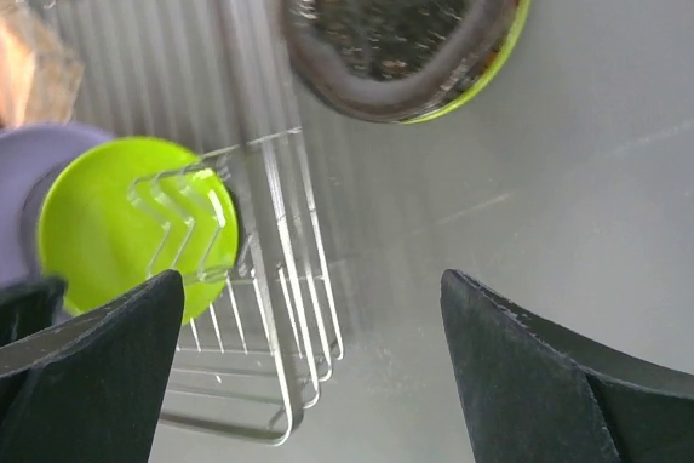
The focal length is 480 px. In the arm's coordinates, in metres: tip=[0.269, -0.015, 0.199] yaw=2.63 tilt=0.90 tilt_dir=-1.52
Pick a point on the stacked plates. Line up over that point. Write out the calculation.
Stacked plates: pixel (402, 11)
Where the gripper would land: (476, 211)
Gap right in the picture ~ -0.042 m
Gap up in the picture ~ 0.122 m
Picture right, in the arm's axes = (cos(yaw), sin(yaw)) = (cos(2.63), sin(2.63)) = (-0.872, 0.490)
Picture up, in the arm's axes = (-sin(yaw), cos(yaw)) = (-0.490, -0.872)
Move = gap right * picture right + gap up * picture up = -0.042 * (-0.872, 0.490) + 0.122 * (-0.490, -0.872) = (-0.023, -0.127) m
Goal = tip + move = (0.269, -0.015) + (-0.023, -0.127) = (0.246, -0.142) m
Length of the move = sqrt((-0.023)**2 + (-0.127)**2) = 0.129 m
Lined up before the move (within 0.02 m)? 0.129 >= 0.02, so no
